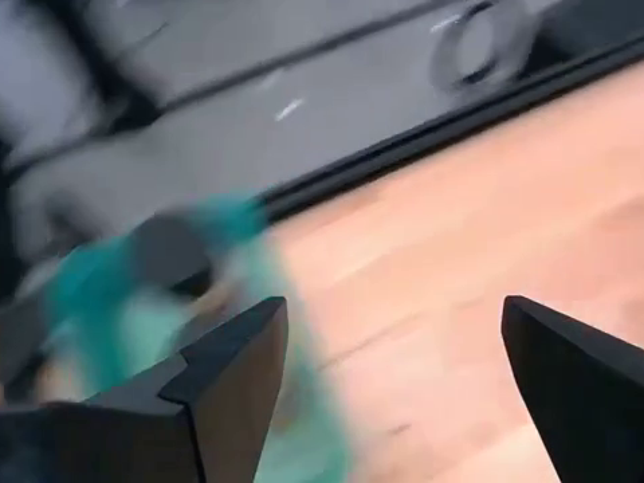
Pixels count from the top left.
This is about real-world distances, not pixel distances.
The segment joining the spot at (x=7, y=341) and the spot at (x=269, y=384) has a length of 28.4 centimetres.
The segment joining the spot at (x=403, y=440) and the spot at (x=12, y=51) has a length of 222.2 centimetres.
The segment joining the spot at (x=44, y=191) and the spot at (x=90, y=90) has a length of 36.4 centimetres.
